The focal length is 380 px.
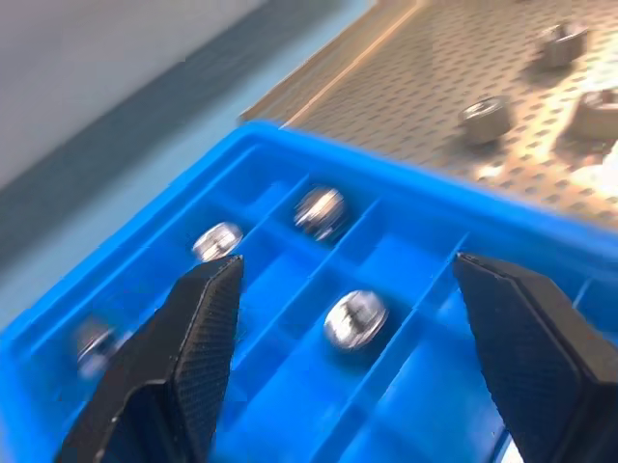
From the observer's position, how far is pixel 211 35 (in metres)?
0.549

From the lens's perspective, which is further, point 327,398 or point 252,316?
point 252,316

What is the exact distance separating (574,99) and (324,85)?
22.5 cm

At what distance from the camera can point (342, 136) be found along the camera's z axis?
34.3 centimetres

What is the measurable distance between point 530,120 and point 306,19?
13.67 inches

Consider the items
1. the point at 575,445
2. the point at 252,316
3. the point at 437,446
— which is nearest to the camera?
the point at 575,445

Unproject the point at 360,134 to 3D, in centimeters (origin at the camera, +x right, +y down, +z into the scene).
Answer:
(4.6, -8.8, 33.8)

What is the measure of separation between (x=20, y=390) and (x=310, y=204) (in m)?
0.186

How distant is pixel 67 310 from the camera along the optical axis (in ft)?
0.751

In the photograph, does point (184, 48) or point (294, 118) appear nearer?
point (294, 118)

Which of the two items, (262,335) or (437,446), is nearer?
(437,446)

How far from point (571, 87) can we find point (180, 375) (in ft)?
1.198

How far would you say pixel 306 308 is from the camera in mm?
211

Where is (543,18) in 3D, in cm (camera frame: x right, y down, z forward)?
(23.4, -21.5, 37.3)

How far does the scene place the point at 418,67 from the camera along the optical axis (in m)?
0.381

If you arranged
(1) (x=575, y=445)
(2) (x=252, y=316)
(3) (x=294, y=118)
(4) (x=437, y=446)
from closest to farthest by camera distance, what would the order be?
(1) (x=575, y=445)
(4) (x=437, y=446)
(2) (x=252, y=316)
(3) (x=294, y=118)

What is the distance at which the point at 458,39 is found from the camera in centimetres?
39.3

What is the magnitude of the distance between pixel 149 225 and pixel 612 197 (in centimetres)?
29.4

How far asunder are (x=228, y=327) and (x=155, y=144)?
1.249ft

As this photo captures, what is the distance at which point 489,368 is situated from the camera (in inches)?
3.27

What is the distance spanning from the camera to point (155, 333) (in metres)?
0.067

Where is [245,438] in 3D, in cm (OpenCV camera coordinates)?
(-3.1, 10.2, 18.7)

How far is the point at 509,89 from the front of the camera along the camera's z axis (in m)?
0.321
